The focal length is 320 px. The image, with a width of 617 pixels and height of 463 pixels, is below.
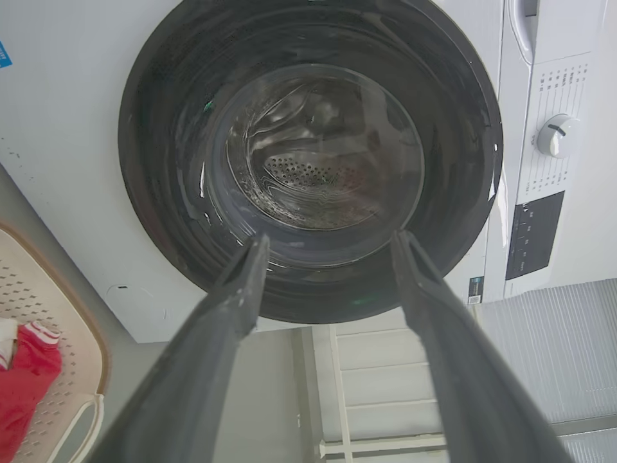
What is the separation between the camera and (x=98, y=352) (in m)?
0.47

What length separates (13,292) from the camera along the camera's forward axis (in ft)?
1.41

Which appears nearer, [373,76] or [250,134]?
[373,76]

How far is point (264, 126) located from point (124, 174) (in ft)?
0.65

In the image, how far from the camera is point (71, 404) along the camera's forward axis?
439 millimetres

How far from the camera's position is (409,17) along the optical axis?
0.31 metres

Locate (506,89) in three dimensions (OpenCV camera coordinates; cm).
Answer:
(25.1, -18.0, 37.1)

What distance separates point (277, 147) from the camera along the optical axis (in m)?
0.49

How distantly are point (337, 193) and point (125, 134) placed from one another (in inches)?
12.05

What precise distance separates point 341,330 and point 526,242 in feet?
5.49

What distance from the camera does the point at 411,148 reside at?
430 millimetres

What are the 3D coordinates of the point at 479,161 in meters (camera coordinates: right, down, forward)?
(0.215, -0.089, 0.379)

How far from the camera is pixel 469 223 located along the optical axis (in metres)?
0.42

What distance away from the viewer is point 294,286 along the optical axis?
1.737ft

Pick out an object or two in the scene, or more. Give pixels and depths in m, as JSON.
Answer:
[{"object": "perforated steel drum", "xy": [306, 170], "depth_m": 0.512}]

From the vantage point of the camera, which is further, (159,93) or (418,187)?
(418,187)

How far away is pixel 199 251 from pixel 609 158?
0.64m
